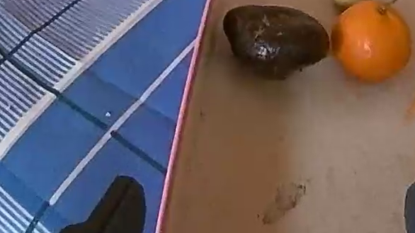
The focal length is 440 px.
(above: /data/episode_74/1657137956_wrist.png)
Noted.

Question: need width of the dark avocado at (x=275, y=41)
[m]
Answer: 0.048 m

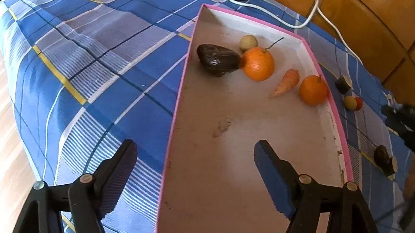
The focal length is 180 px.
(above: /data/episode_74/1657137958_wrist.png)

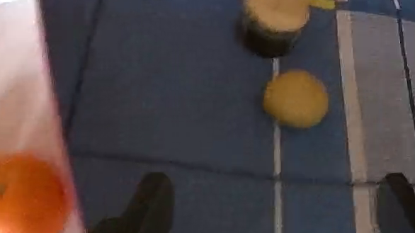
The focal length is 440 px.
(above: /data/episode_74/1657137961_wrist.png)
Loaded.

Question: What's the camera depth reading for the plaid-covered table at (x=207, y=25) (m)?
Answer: 0.229 m

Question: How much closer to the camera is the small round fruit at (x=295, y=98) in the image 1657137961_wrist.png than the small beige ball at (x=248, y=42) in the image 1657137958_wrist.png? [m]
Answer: 0.033 m

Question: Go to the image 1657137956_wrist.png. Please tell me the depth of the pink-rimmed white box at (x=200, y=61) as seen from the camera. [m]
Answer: 0.190 m

